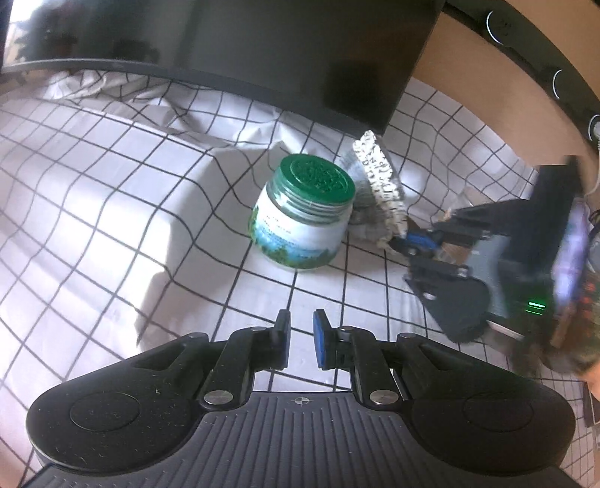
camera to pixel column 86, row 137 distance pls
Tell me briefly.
Depth: 21.1 cm.
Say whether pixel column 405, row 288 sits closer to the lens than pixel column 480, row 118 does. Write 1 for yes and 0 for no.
1
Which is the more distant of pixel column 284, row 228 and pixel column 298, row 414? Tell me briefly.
The more distant is pixel column 284, row 228.
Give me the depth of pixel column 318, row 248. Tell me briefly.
Pixel column 318, row 248 sits about 21.9 cm away.
